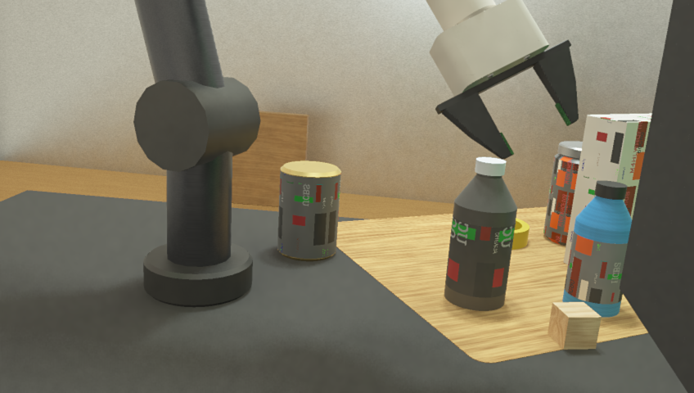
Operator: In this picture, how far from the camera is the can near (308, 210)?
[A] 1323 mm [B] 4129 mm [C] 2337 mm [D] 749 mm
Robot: [D]
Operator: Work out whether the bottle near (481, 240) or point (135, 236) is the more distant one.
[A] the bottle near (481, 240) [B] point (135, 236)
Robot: [B]
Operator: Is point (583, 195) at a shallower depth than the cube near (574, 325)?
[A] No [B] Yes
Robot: [A]
